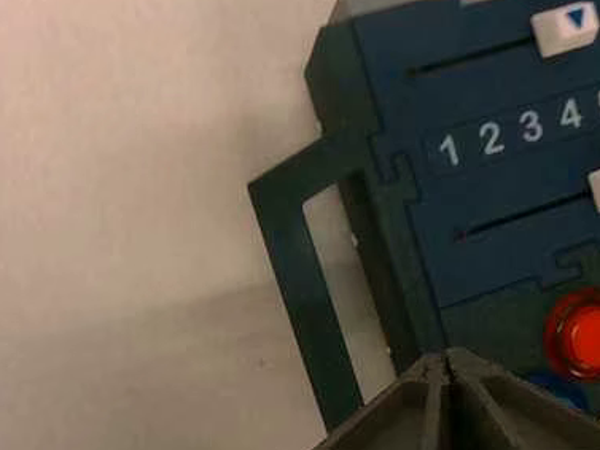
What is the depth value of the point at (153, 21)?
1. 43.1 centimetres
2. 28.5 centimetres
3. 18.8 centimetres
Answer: 2
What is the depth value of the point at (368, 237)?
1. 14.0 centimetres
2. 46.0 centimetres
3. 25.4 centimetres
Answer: 3
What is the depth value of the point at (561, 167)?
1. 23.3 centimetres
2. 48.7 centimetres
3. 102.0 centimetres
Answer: 1
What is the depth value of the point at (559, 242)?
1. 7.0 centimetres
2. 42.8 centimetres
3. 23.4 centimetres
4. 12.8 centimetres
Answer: 3
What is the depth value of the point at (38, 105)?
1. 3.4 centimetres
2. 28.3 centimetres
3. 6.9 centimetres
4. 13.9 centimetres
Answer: 2
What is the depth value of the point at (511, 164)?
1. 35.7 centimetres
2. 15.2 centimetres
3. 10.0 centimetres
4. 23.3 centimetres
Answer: 4
